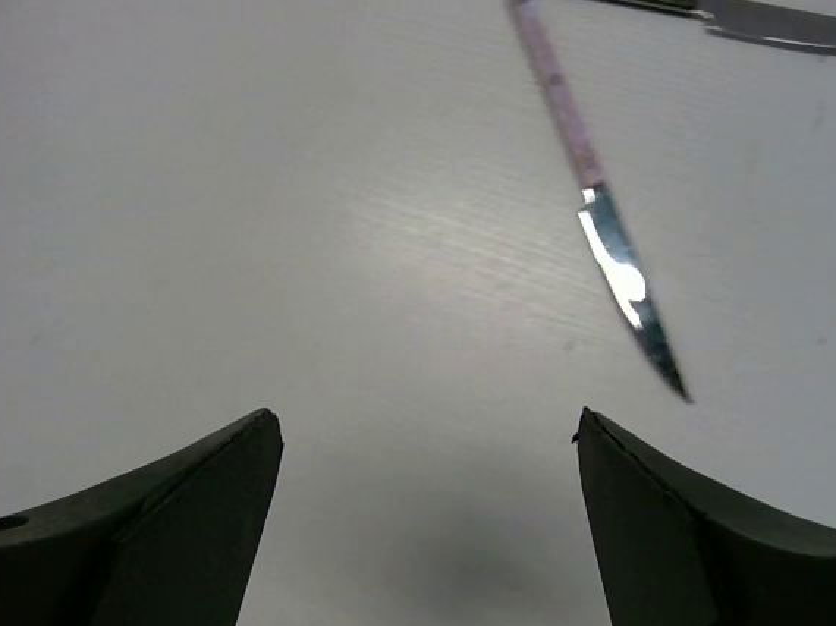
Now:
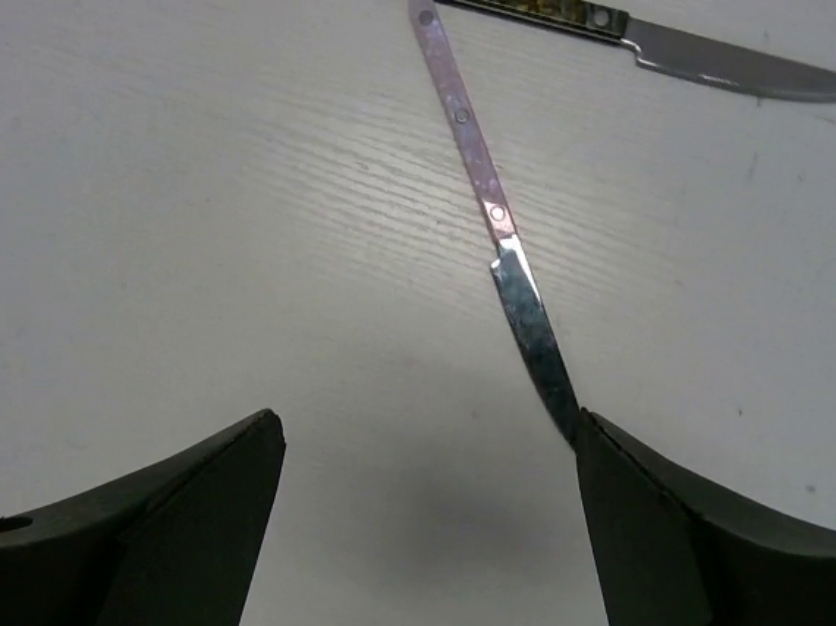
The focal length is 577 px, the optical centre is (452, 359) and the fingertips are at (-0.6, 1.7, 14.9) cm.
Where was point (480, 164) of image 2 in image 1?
[571, 123]
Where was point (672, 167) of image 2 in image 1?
[745, 120]
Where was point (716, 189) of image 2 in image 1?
[787, 138]
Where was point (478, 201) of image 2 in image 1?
[570, 157]
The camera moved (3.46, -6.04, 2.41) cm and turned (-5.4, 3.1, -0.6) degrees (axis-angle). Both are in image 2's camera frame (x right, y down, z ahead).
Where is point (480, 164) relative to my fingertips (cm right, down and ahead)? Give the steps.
In image 1: (571, 123)
Lens distortion: small
With the camera's turn undone = (571, 123) rotated by (5.4, -3.1, 0.6) degrees = (546, 61)
Disparity in y = 61 − 164 = -103 px
Pixels from centre = 61 − 359 = -298 px
Depth = (focal length × move down − pixels from centre × move ahead) / disparity = (577 × (-6.04) − (-298) × 2.41) / (-103) = (-3485.08 − (-718.18)) / (-103) = -2766.9 / (-103) = 26.9 cm
Right of the camera = (x − centre x) × depth / focal length = (480 − 452) × 26.9 / 577 = 1.3 cm
Down from the camera = (y − centre y) × depth / focal length = (164 − 359) × 26.9 / 577 = -9.1 cm
From the fingertips = (right, down, depth) − fingertips = (1.3, -9.1, 26.9) − (-0.6, 1.7, 14.9) = (1.9, -10.8, 12.0) cm
Between the fingers? no
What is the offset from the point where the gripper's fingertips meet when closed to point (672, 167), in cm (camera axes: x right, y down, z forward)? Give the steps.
In image 1: (745, 120)
Lens distortion: small
With the camera's turn undone = (745, 120) rotated by (5.4, -3.1, 0.6) degrees = (721, 64)
Disparity in y = 64 − 167 = -103 px
Pixels from centre = 64 − 359 = -295 px
Depth = (focal length × move down − pixels from centre × move ahead) / disparity = (577 × (-6.04) − (-295) × 2.41) / (-103) = (-3485.08 − (-710.95)) / (-103) = -2774.13 / (-103) = 26.9 cm
Right of the camera = (x − centre x) × depth / focal length = (672 − 452) × 26.9 / 577 = 10.3 cm
Down from the camera = (y − centre y) × depth / focal length = (167 − 359) × 26.9 / 577 = -9.0 cm
From the fingertips = (right, down, depth) − fingertips = (10.3, -9.0, 26.9) − (-0.6, 1.7, 14.9) = (10.9, -10.7, 12.0) cm
Between the fingers? no
